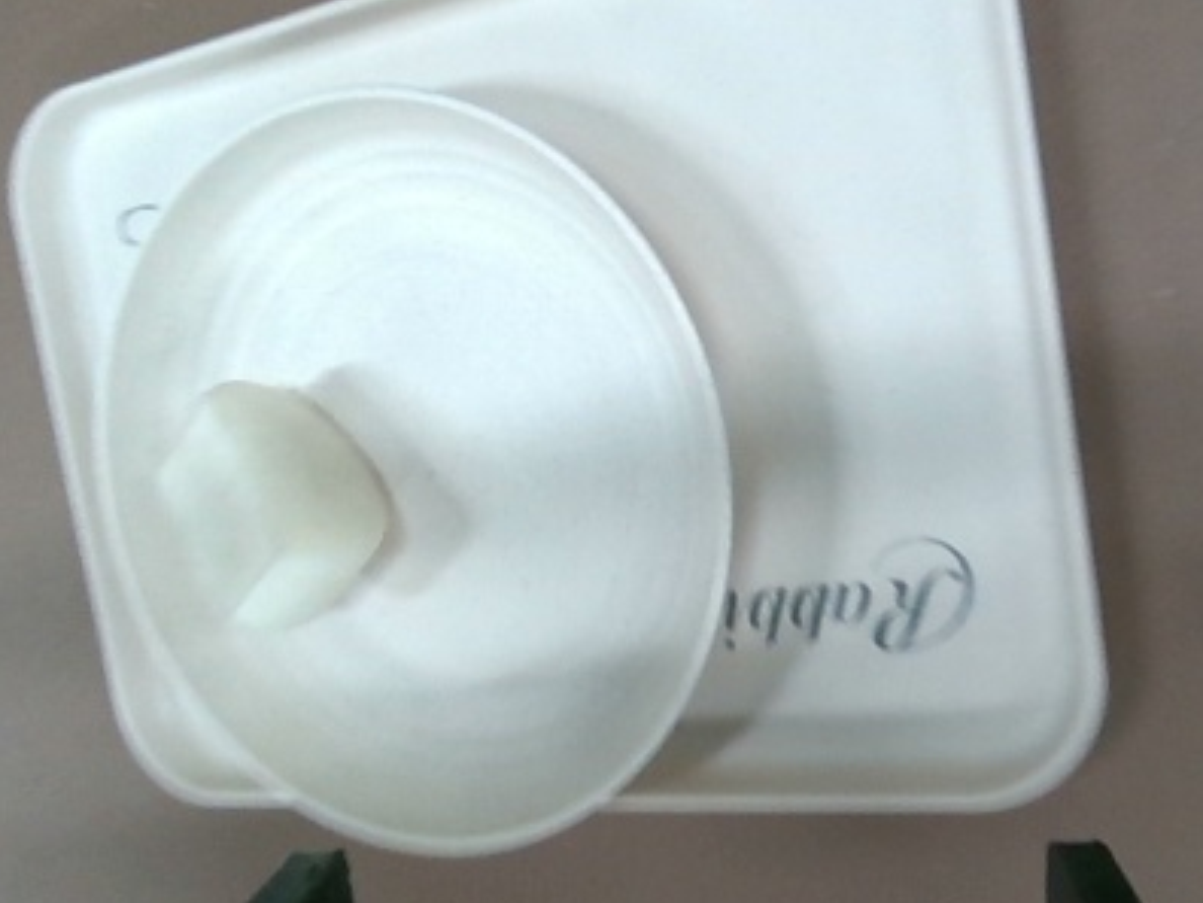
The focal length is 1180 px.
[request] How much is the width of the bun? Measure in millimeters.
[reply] 52
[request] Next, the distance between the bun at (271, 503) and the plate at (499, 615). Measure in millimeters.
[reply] 68
